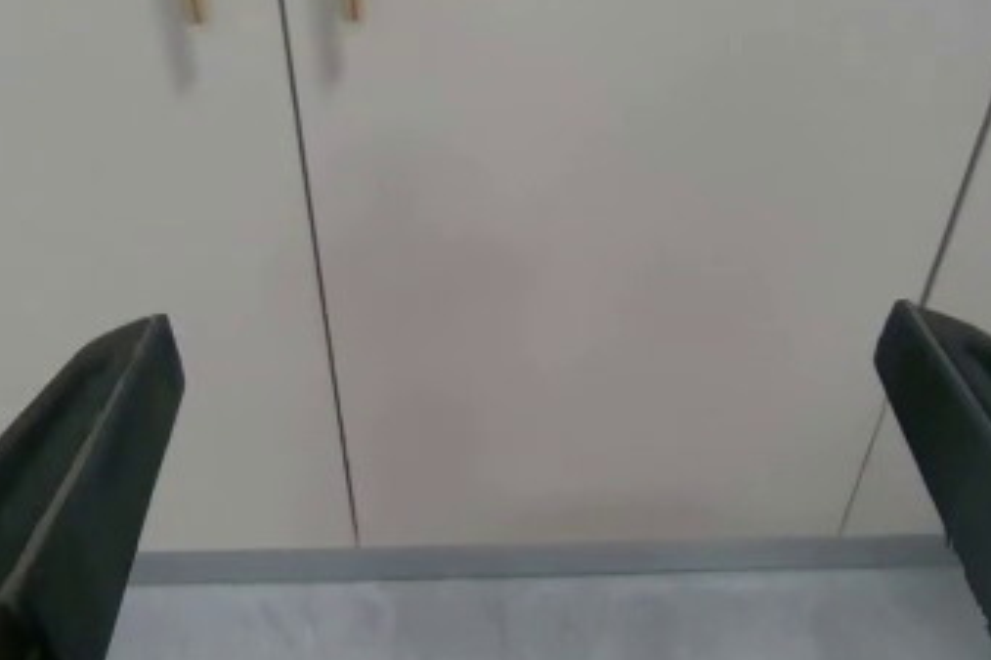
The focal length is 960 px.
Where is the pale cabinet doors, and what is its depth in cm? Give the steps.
Location: (643, 195)
Opposite edges: (318, 195), (951, 195)
Size in pixels = 951 - 318 = 633 px
Real size: about 38.3 cm
Distance = focal length * real size / size in pixels = 960 * 38.3 / 633 = 58.1 cm
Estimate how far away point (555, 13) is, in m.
0.498
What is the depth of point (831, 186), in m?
0.568
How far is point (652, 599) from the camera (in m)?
0.851
